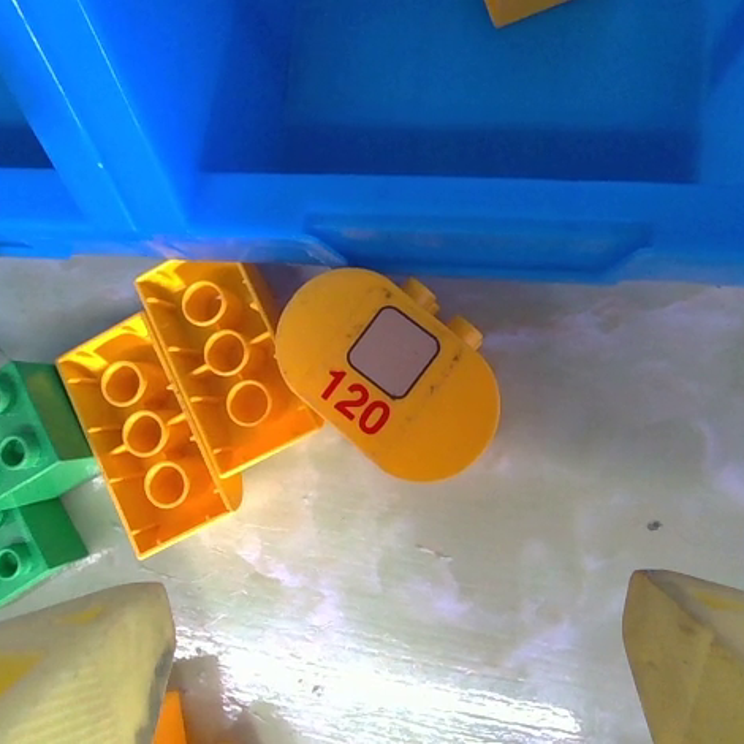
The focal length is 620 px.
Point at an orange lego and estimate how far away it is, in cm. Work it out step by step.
Position in the image: (165, 491)
Opposite edges: (92, 339), (196, 530)
Span in the image = sqrt((196 - 92)^2 + (530 - 339)^2) = 217 px
Actual span ≈ 6.4 cm
Depth = focal length * actual span / span in the image = 620 * 6.4 / 217 = 18.3 cm
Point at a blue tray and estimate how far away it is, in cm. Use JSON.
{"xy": [643, 130], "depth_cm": 17.9}
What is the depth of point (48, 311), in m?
0.21
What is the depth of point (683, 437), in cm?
17.5
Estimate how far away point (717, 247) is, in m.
0.12
